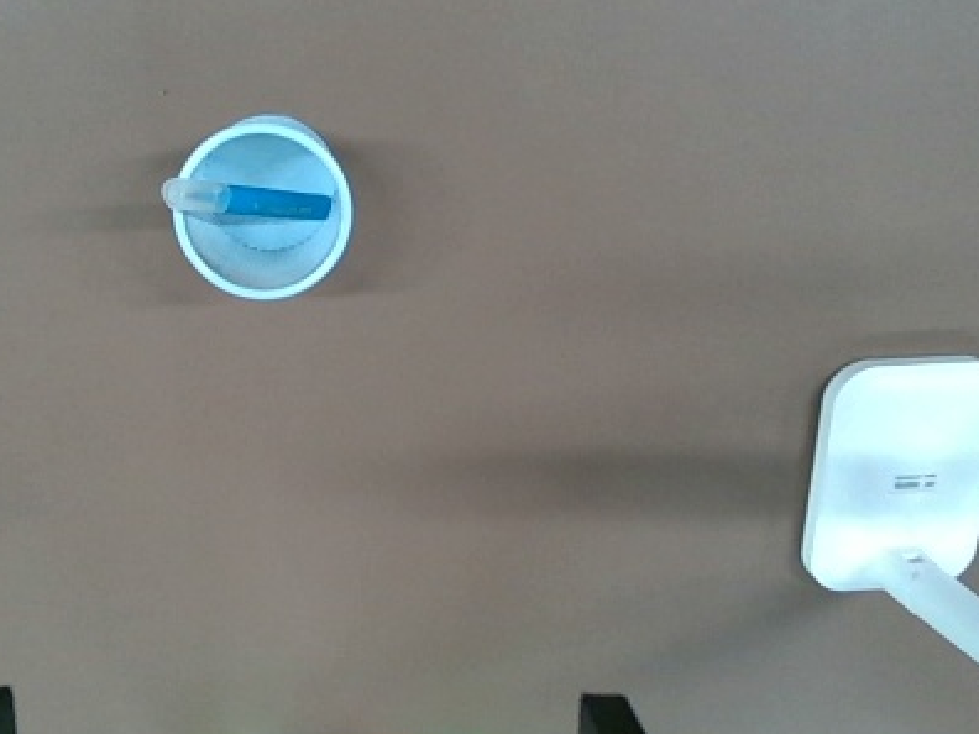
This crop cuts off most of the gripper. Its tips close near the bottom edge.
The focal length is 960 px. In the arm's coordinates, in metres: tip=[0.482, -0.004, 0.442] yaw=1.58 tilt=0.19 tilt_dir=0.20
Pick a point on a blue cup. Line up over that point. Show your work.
Blue cup: pixel (268, 260)
Where the gripper would land: (315, 282)
Offset right in the picture ≈ -0.028 m
Offset up in the picture ≈ 0.000 m
Picture right, in the arm's axes = (cos(yaw), sin(yaw)) = (cos(1.58), sin(1.58)) = (-0.009, 1.000)
Picture up, in the arm's axes = (-sin(yaw), cos(yaw)) = (-1.000, -0.009)
Move = offset right × picture right + offset up × picture up = -0.028 × (-0.009, 1.000) + 0.000 × (-1.000, -0.009) = (0.000, -0.028) m
New position = tip + move = (0.482, -0.004) + (0.000, -0.028) = (0.482, -0.032) m
Distance to move = √(0.000² + (-0.028)²) = 0.028 m
Lined up to begin with (within 0.02 m)? 0.028 ≥ 0.02, so no
